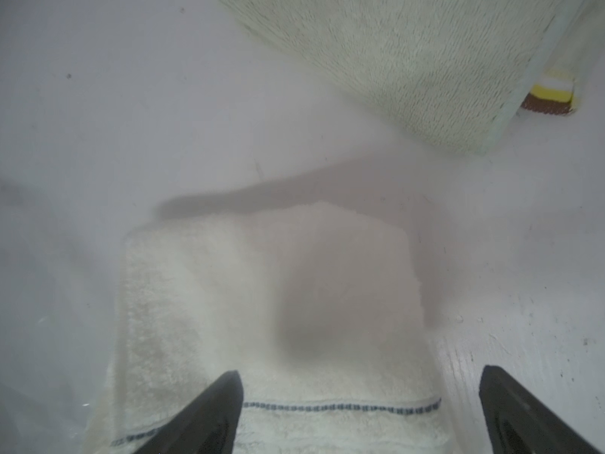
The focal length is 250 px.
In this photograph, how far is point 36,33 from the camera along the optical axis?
0.572 feet

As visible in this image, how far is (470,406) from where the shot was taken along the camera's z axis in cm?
12.9

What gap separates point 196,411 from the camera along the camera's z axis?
0.238ft

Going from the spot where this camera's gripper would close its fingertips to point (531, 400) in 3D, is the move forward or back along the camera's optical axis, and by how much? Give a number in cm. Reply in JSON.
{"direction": "back", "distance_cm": 2.7}

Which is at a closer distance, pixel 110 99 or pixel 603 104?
pixel 603 104

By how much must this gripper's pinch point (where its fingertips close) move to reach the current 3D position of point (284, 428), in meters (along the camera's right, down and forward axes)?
(-0.023, 0.048, 0.042)

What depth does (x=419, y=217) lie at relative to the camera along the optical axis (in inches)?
5.11

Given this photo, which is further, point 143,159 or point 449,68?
point 143,159

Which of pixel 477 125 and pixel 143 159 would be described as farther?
pixel 143 159

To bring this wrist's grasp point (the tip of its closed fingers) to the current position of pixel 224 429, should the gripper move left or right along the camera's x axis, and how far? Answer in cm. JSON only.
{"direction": "left", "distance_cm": 4.0}

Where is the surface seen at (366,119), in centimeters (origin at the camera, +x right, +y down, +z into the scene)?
(3.5, -5.4, 13.5)

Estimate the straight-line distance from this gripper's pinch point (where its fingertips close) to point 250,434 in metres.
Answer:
0.083

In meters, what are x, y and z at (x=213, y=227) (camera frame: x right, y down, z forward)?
(-0.049, 0.000, 0.148)

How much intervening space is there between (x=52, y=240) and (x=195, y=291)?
109mm

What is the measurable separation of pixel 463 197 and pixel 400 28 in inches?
3.32

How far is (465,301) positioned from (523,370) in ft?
0.148

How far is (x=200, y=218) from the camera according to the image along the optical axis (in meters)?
0.152

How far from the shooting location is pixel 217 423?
8.4cm

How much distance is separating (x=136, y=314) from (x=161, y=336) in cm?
1.8

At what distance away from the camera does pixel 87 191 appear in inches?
6.81

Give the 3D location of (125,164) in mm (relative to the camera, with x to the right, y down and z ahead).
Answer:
(-106, -36, 166)

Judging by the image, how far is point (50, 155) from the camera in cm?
17.8

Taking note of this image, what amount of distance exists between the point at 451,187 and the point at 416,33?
0.236ft

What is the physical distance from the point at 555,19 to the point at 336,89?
0.329 ft

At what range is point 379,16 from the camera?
0.400 feet
